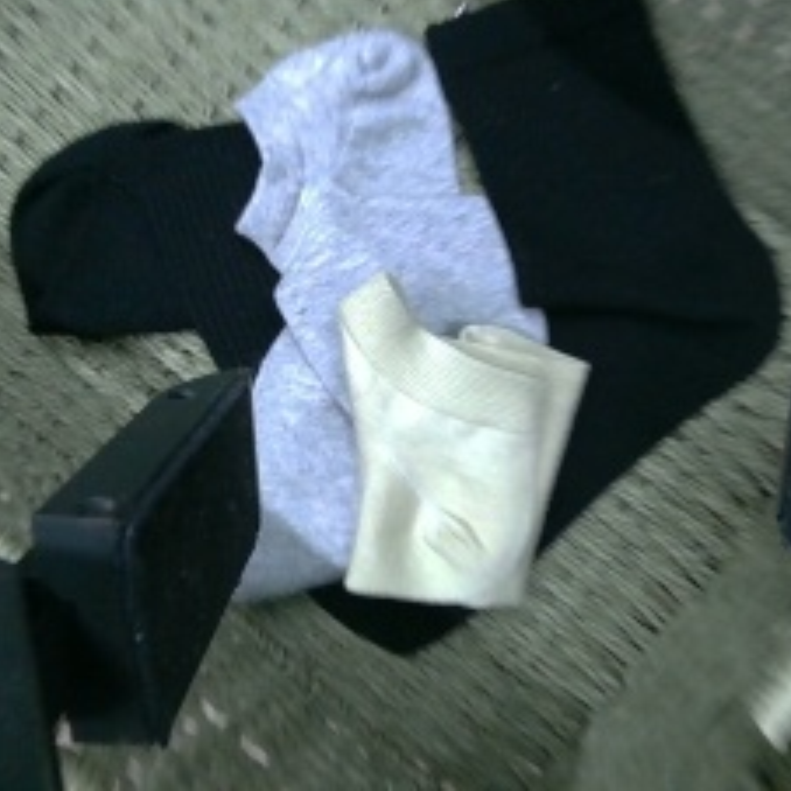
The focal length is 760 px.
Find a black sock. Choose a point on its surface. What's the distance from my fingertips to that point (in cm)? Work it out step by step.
Where the fingertips would meet: at (513, 415), depth ≈ 11.2 cm
Black sock: at (638, 253), depth ≈ 24.5 cm
Ahead = object depth - fingertip depth = 24.5 - 11.2 = 13.3 cm
Right of the fingertips ≈ 5.1 cm
Down from the fingertips ≈ -4.4 cm
Distance = √(ahead² + right² + down²) = √(13.3² + 5.1² + (-4.4)²) = 14.9 cm
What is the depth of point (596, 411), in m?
0.246
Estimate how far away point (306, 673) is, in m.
0.247
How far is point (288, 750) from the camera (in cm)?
20.5
